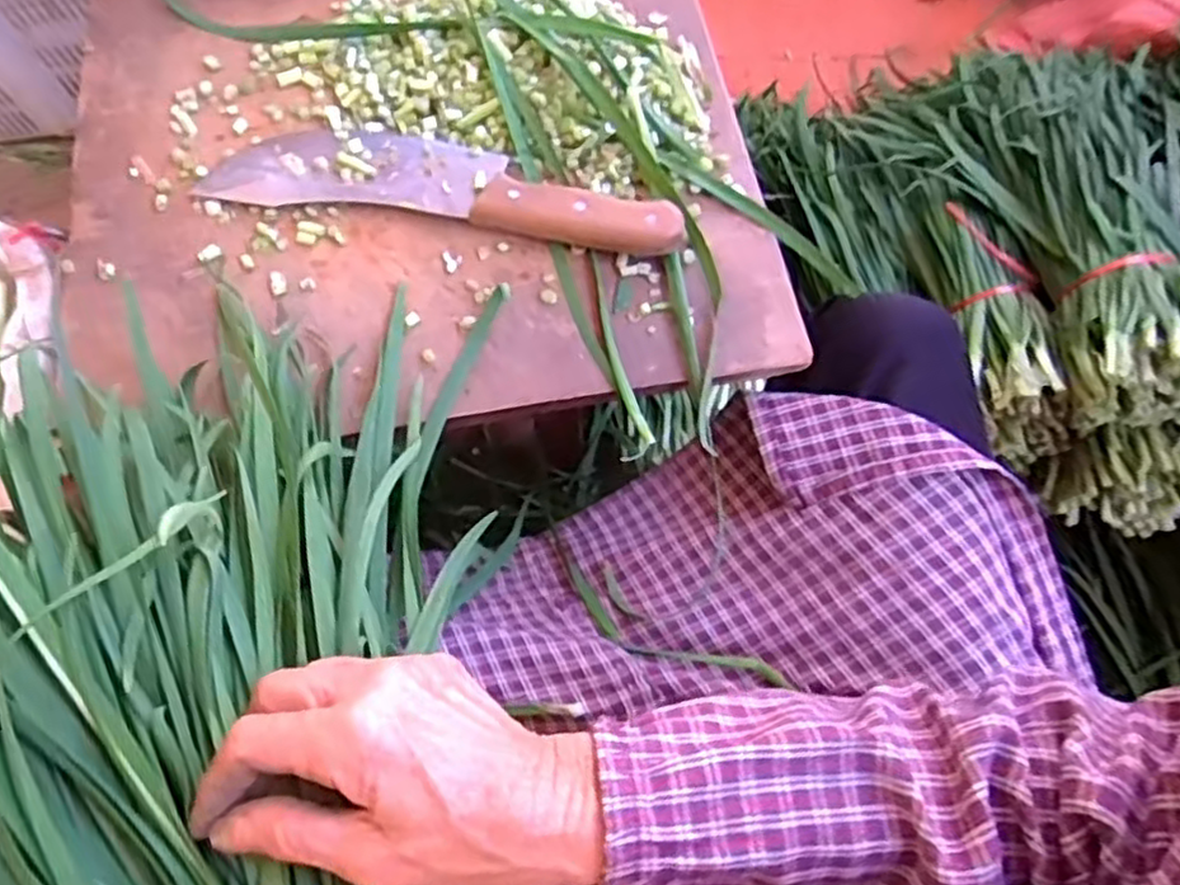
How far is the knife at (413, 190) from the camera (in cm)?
48.1
